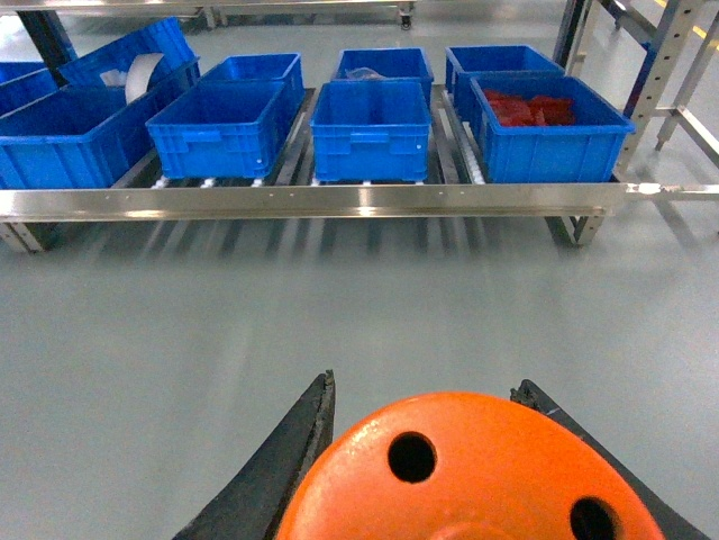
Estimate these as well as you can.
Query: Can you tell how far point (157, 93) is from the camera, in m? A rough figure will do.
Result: ~1.6 metres.
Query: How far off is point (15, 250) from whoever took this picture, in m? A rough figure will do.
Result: ~1.6 metres.
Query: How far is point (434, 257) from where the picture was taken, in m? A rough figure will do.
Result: ~1.5 metres.
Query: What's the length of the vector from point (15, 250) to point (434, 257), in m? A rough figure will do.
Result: ~1.5 metres.
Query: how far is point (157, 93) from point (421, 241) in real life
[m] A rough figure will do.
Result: ~1.1 metres.
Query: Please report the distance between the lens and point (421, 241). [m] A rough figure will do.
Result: ~1.6 metres.
